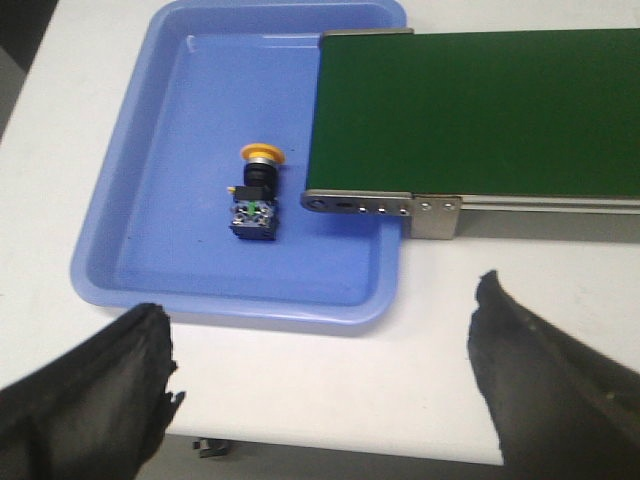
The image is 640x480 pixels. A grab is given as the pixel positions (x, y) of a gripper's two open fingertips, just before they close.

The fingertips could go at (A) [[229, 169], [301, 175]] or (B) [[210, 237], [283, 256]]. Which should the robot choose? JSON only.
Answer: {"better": "A", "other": "slips"}

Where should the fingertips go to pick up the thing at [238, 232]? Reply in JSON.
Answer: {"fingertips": [[225, 197], [291, 198]]}

